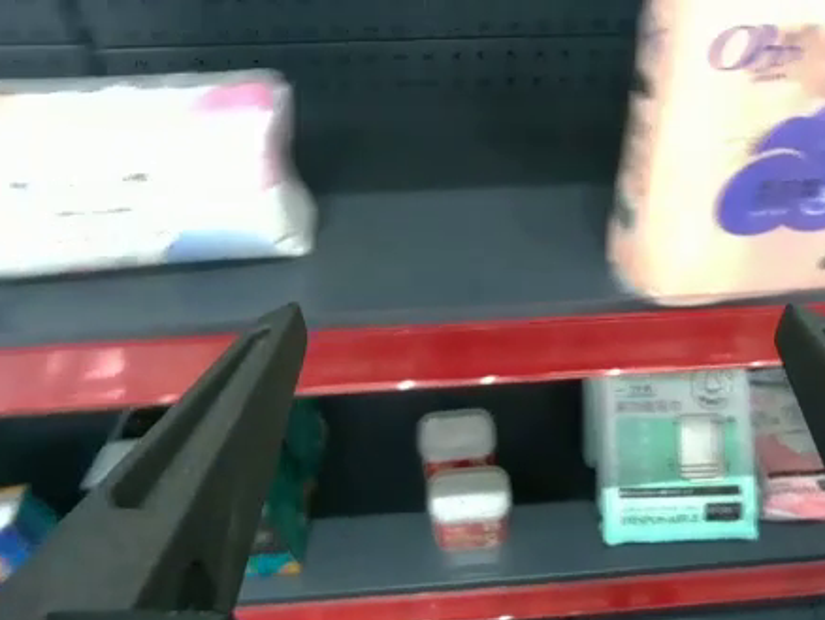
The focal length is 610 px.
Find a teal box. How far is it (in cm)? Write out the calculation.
Position in the image: (669, 441)
Edges: (593, 464), (753, 452)
Span in pixels = √((753 − 593)² + (464 − 452)²) = 160 px
Physical span ≈ 18.3 cm
Depth = focal length × physical span / span in pixels = 610 × 18.3 / 160 = 69.8 cm
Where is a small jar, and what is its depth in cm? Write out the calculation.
Position in the image: (468, 490)
Edges: (430, 512), (509, 506)
Span in pixels = √((509 − 430)² + (512 − 506)²) = 79 px
Physical span ≈ 8.1 cm
Depth = focal length × physical span / span in pixels = 610 × 8.1 / 79 = 62.5 cm
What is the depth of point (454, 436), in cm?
68.0
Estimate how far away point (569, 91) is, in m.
0.54
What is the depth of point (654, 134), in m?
0.31
